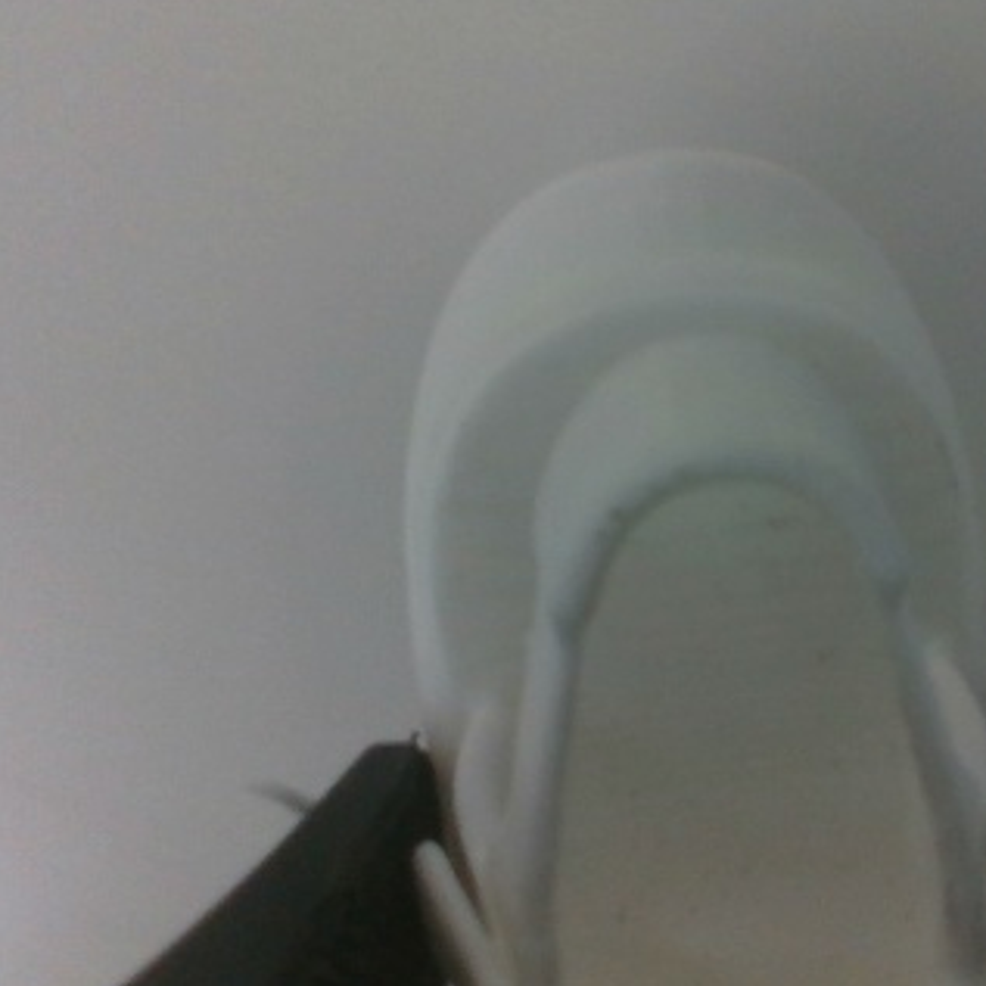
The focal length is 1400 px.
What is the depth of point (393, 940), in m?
0.101
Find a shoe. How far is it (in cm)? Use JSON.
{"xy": [723, 875], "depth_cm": 11.8}
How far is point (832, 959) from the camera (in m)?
0.118
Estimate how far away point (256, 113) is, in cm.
14.4
